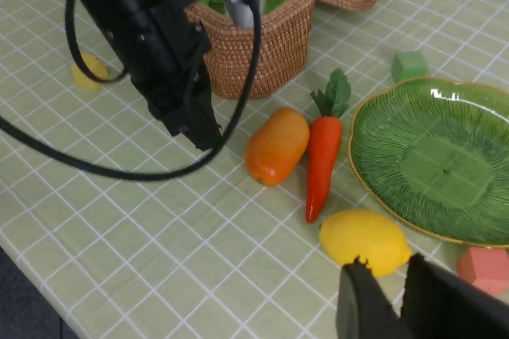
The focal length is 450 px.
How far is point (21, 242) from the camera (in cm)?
53.9
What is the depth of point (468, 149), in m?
0.58
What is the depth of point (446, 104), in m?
0.59
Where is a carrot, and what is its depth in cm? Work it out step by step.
Pixel: (326, 128)
Opposite edges: (308, 142), (339, 148)
Apparent size = √((339 − 308)² + (148 − 142)²) = 32 px
Real size ≈ 3.8 cm
Depth = focal length × real size / apparent size = 450 × 3.8 / 32 = 53.4 cm
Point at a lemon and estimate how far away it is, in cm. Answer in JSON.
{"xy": [359, 233], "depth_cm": 44.9}
